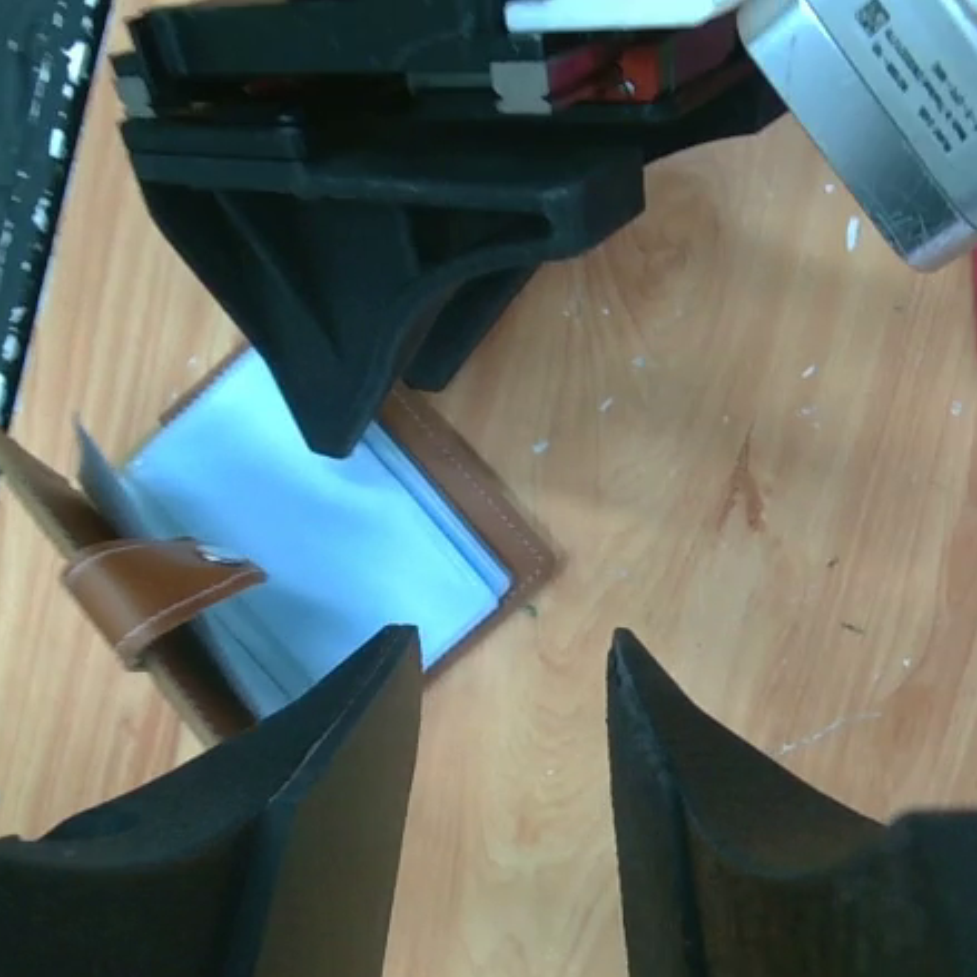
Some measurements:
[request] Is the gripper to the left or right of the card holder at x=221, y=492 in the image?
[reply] right
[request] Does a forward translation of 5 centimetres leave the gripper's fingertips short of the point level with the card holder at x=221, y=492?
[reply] yes
